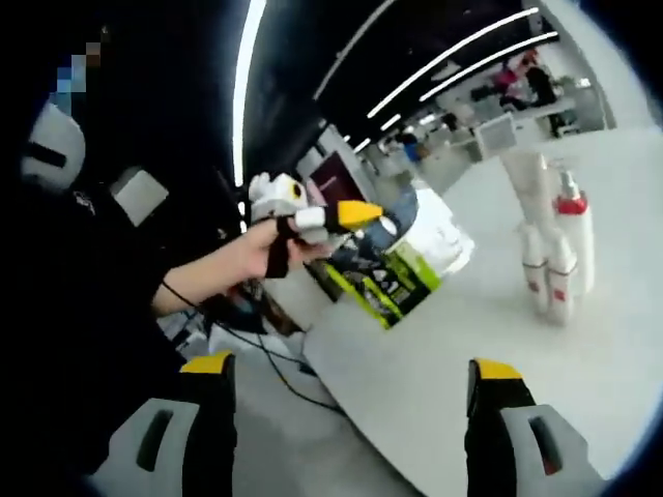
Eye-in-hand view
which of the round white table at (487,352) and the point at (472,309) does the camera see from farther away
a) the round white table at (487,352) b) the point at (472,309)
b
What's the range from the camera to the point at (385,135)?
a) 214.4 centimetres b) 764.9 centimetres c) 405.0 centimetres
c
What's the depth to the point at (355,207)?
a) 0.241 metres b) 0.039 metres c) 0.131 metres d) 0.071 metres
a
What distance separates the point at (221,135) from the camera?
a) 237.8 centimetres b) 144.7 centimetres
a
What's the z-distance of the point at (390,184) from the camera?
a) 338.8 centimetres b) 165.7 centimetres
a
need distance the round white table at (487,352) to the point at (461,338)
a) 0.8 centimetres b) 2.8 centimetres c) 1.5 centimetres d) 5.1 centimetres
d
